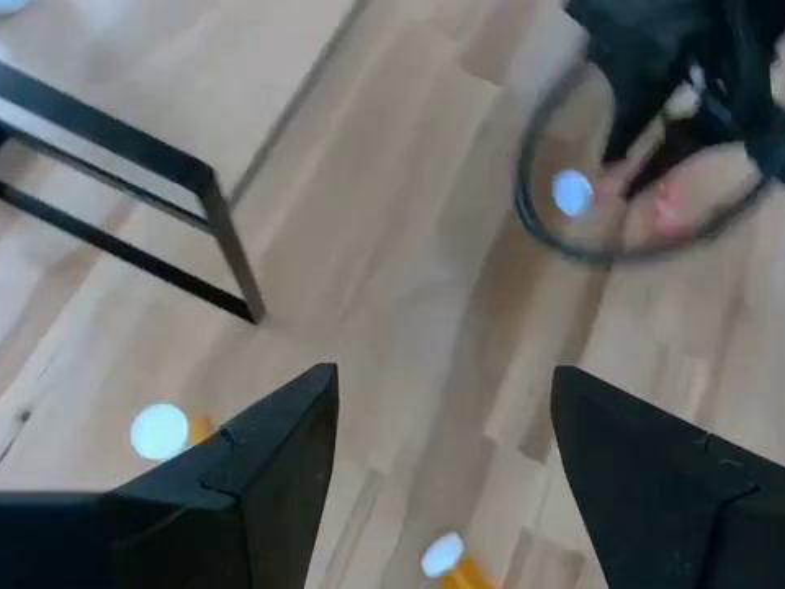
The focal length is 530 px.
Before approaching the white cap at (162, 424), how far must I move horizontally and vertically to be lined up? -> 15.4cm left, then 12.0cm down.
Along the approach direction, how far is the white cap at (162, 424) past the fingertips? -> About 16.9cm.
